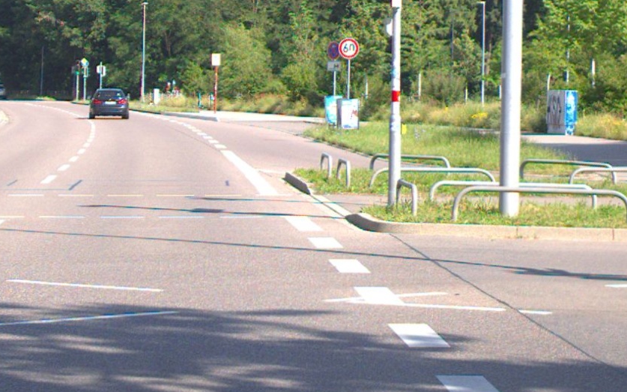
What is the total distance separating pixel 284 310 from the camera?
17424mm

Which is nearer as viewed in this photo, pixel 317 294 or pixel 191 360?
pixel 191 360

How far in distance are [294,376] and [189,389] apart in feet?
2.52

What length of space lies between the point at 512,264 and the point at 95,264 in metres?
3.57

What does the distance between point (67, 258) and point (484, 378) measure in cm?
938

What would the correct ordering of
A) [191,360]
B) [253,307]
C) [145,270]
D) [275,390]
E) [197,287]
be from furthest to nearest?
1. [145,270]
2. [197,287]
3. [253,307]
4. [191,360]
5. [275,390]

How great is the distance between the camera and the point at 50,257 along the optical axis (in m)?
22.4

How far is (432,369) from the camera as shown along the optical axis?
45.8 ft

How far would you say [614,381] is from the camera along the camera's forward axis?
1355 centimetres

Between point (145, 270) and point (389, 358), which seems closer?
point (389, 358)

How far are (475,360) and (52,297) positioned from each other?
4.72 metres

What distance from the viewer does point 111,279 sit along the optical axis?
20.0 metres

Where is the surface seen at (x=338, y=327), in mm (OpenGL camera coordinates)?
(161, -820, -16203)

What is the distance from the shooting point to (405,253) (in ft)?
76.0

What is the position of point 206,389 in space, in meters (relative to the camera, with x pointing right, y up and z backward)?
(-0.54, -0.96, -12.89)

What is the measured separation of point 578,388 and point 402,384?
0.90m

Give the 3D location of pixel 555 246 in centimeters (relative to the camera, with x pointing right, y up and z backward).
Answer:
(232, -48, -2473)

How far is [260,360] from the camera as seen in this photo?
14.3m

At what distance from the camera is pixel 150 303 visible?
17.9 meters

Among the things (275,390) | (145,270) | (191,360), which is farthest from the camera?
(145,270)

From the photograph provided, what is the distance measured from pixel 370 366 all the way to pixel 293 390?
1.23 metres

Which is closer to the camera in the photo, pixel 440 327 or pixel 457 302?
pixel 440 327

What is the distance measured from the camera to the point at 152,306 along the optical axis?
1764 centimetres
